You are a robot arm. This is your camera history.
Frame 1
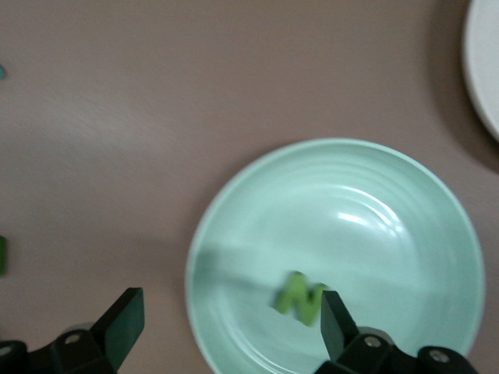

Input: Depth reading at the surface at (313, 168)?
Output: About 20.9 centimeters.
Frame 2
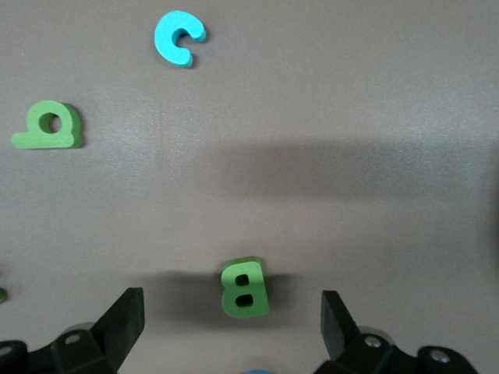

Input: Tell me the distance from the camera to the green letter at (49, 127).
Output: About 16.0 centimeters.
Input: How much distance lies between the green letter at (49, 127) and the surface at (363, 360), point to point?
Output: About 18.0 centimeters.
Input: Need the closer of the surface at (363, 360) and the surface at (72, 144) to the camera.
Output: The surface at (363, 360).
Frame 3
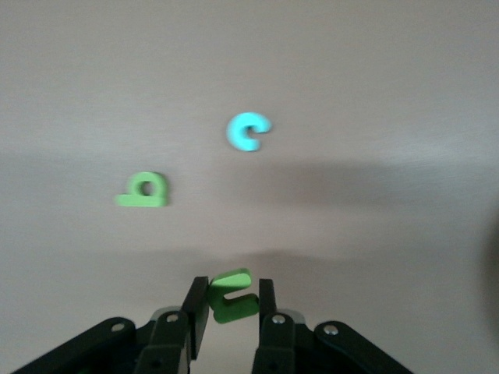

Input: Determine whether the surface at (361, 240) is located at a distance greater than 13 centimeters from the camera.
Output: Yes.
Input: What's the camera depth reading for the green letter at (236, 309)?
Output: About 15.6 centimeters.
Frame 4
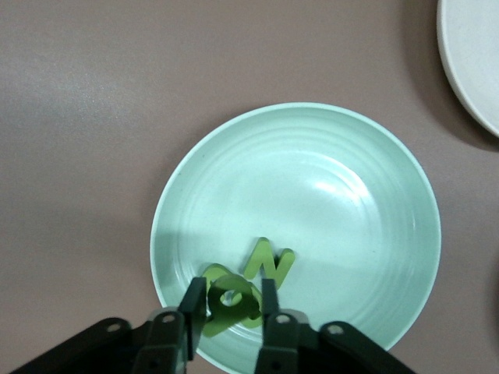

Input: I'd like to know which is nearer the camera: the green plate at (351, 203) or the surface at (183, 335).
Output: The surface at (183, 335).
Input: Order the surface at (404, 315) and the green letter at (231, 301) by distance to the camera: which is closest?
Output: The green letter at (231, 301).
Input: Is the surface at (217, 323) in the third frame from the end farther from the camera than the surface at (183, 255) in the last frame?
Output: No.
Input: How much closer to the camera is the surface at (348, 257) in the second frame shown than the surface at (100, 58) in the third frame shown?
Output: 3.6 centimeters.
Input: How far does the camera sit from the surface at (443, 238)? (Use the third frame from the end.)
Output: About 16.6 centimeters.
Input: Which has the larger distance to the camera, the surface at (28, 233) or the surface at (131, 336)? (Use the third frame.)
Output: The surface at (28, 233).
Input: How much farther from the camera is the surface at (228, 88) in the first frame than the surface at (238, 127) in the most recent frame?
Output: 3.1 centimeters.
